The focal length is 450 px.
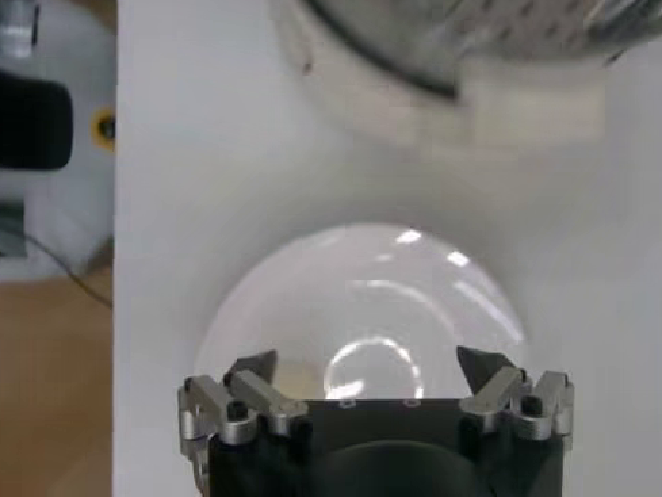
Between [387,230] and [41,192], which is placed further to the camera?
[41,192]

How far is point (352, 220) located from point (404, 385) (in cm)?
16.4

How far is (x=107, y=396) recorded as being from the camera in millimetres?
1136

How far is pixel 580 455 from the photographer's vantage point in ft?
1.452

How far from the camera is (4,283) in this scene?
3.658 ft

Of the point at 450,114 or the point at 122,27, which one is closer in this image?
the point at 450,114

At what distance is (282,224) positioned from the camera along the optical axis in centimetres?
41.7

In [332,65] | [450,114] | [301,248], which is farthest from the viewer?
[301,248]

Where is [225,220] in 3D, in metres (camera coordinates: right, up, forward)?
(-0.096, 0.026, 0.412)

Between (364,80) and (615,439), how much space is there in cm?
44.1

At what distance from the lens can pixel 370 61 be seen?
0.886 feet

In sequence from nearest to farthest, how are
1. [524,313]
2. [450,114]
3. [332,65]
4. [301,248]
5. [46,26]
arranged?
[450,114], [332,65], [301,248], [524,313], [46,26]

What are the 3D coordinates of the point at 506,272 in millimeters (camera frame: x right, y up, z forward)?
(177, -24, 440)

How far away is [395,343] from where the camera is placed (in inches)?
16.48

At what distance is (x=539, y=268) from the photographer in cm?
44.5

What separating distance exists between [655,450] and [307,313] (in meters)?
0.401

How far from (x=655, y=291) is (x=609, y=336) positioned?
0.072 m

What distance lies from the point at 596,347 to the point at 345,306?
26.9cm

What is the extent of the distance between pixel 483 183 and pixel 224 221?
255 millimetres

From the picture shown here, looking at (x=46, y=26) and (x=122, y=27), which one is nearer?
(x=122, y=27)

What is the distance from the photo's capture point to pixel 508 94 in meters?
0.236

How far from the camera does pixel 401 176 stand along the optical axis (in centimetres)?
43.2

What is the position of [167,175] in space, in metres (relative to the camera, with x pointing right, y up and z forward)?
(-0.147, 0.066, 0.407)
